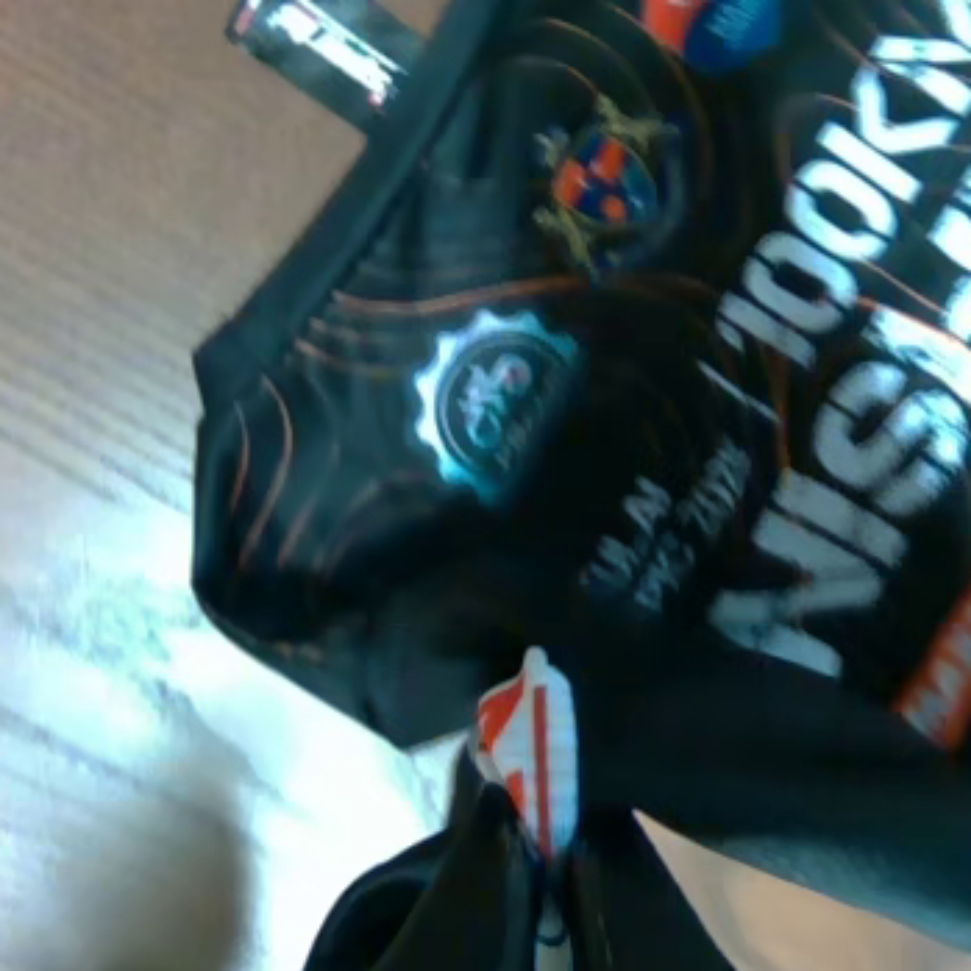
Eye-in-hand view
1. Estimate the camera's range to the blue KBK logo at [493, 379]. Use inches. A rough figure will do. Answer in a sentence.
Relative to the camera, the blue KBK logo at [493, 379] sits at a depth of 11 in.
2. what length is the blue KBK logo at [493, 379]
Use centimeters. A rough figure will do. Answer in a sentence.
The object referred to as the blue KBK logo at [493, 379] is roughly 5 cm long.
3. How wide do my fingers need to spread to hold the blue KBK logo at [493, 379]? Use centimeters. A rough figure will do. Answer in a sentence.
The blue KBK logo at [493, 379] has a width of 4 cm.
